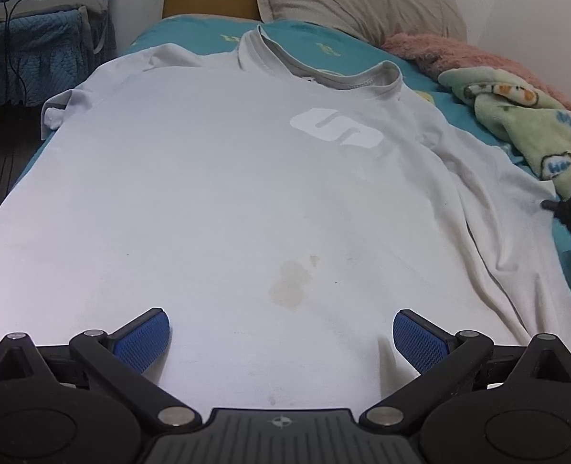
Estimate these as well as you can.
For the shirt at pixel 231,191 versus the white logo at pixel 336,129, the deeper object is the white logo.
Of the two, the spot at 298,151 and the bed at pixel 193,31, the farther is the bed at pixel 193,31.
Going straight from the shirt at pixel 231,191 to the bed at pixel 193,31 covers 50.4 centimetres.
